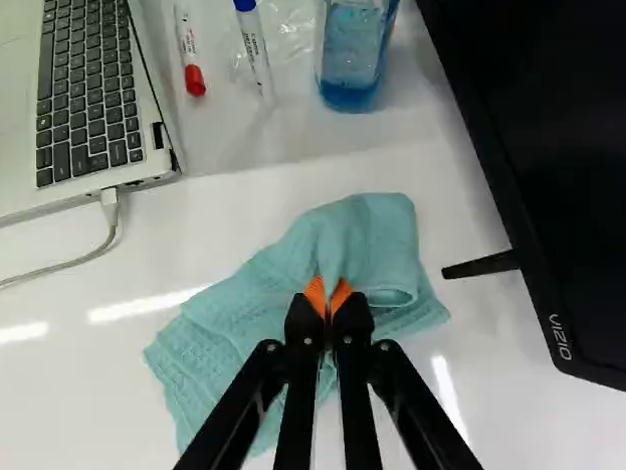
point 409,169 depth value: 247 millimetres
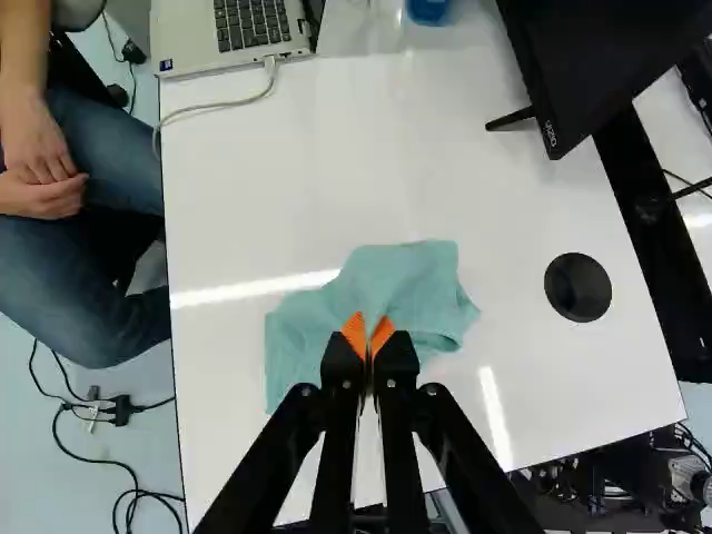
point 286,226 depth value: 338 millimetres
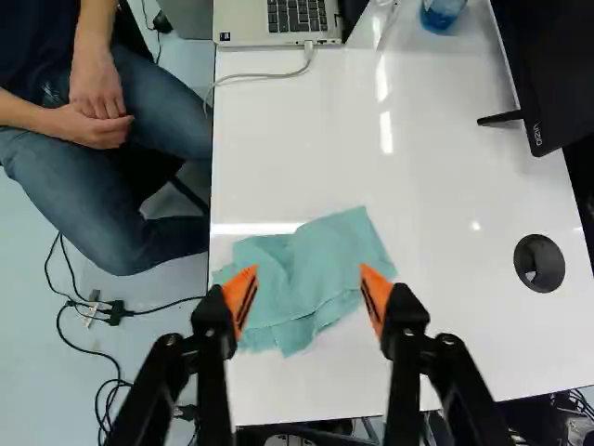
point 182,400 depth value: 988 millimetres
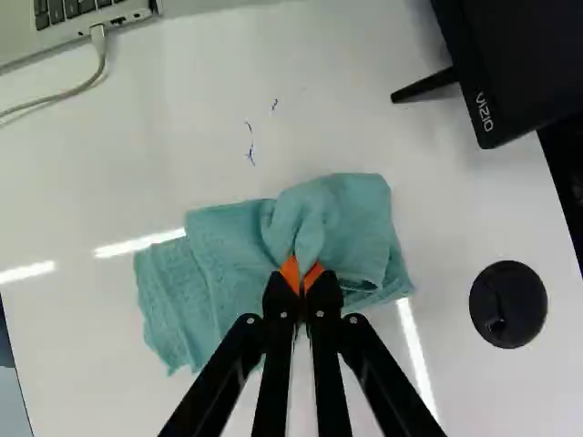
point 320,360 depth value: 101 millimetres
